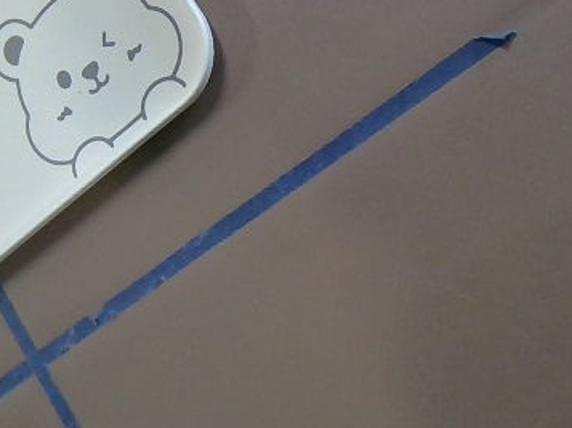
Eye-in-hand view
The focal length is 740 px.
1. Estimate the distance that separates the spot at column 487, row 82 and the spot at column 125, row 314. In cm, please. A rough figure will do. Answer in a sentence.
It comes to 23 cm.
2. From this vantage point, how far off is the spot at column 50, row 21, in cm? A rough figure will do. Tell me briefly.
Depth: 42 cm.
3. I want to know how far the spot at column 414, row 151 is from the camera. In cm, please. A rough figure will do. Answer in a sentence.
It's 35 cm away.
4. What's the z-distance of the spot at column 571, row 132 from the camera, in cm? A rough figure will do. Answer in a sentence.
I'd say 32 cm.
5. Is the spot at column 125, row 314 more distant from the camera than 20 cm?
Yes.
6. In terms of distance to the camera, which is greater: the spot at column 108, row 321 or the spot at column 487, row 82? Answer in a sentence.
I'd go with the spot at column 108, row 321.
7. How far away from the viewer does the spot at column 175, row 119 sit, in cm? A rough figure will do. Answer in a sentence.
The depth is 40 cm.
